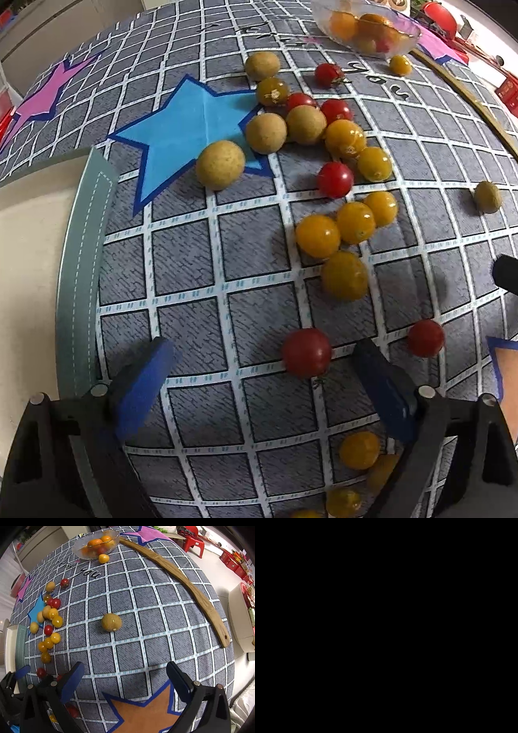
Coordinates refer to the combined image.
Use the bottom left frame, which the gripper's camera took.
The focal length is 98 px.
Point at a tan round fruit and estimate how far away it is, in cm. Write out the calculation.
Location: (111, 622)
Edge pixels: (101, 623), (122, 621)
Size in the image = sqrt((122 - 101)^2 + (623 - 621)^2) = 21 px
Actual size ≈ 2.8 cm
Distance from the camera = focal length * actual size / size in the image = 98 * 2.8 / 21 = 13.1 cm
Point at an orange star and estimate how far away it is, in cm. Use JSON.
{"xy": [143, 714], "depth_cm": 10.9}
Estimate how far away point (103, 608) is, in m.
0.148
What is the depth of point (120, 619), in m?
0.128
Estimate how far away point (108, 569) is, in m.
0.166
